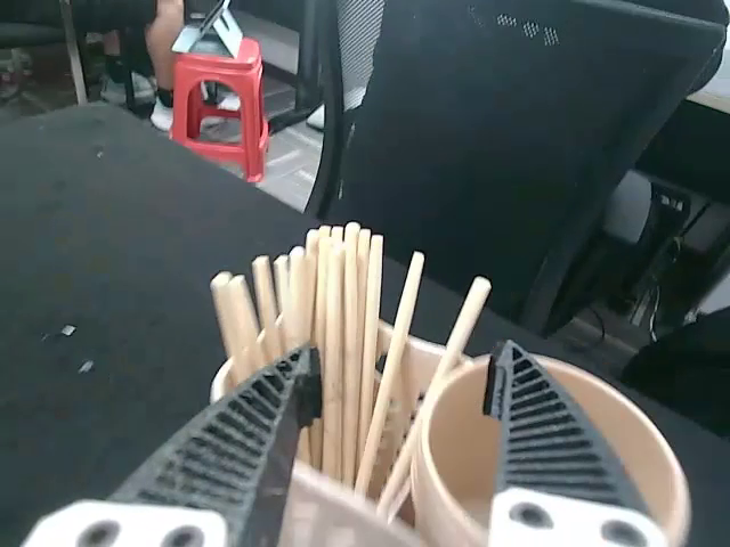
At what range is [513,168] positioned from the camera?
60.5cm

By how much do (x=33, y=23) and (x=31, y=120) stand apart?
38.76 inches

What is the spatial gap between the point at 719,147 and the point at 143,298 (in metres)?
1.259

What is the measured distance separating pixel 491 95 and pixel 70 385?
0.485 metres

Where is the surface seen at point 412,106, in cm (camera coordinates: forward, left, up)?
(62.2, -6.4, 19.1)

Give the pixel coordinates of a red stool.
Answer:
(222,86)

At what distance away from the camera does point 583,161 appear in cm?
56.8

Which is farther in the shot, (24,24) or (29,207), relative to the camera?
(24,24)

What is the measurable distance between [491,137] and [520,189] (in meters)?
0.073

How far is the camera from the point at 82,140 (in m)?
0.511

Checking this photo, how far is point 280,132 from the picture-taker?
5.481 ft

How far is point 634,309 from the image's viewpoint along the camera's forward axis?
4.392ft

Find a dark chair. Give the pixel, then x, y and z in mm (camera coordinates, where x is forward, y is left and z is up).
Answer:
(513,127), at (579, -173, 155)

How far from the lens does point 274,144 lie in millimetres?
1615

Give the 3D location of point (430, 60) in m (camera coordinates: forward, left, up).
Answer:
(0.581, -0.080, 0.229)

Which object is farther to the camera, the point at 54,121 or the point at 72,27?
the point at 72,27

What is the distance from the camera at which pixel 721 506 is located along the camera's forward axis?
327 millimetres

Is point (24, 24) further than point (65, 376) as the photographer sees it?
Yes

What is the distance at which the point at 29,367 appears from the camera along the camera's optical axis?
0.325m
